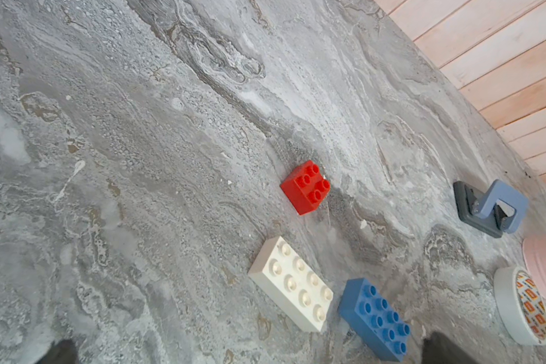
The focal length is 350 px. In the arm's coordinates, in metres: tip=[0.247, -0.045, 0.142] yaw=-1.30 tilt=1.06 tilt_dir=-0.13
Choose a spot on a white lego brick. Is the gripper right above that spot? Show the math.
White lego brick: pixel (282, 273)
Where the gripper would land: (117, 345)
Error right in the picture ≈ 0.105 m
Error up in the picture ≈ 0.042 m
Picture right, in the arm's axes = (cos(yaw), sin(yaw)) = (cos(-1.30), sin(-1.30)) = (0.267, -0.964)
Picture up, in the arm's axes = (-sin(yaw), cos(yaw)) = (0.964, 0.267)
Move = error right × picture right + error up × picture up = 0.105 × (0.267, -0.964) + 0.042 × (0.964, 0.267) = (0.069, -0.090) m
Target = tip + move = (0.247, -0.045) + (0.069, -0.090) = (0.316, -0.135) m
Distance to move = √(0.069² + (-0.090)²) = 0.113 m
Lined up (within 0.02 m)? 0.113 ≥ 0.02, so no
